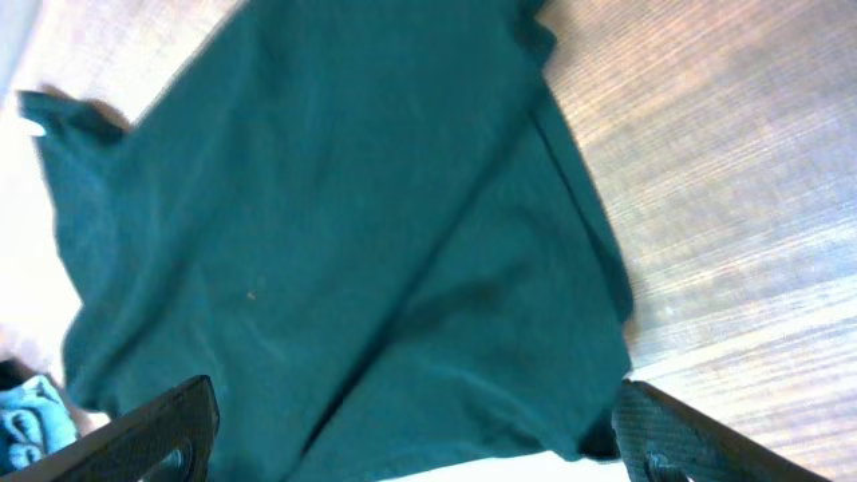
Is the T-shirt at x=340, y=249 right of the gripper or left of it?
left
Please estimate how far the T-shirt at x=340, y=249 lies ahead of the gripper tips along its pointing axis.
roughly 20.7 cm
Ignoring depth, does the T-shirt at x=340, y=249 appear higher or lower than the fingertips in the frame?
higher
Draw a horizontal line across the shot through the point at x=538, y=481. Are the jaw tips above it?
yes
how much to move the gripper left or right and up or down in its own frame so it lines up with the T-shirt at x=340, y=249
left 6.1 cm, down 6.4 cm
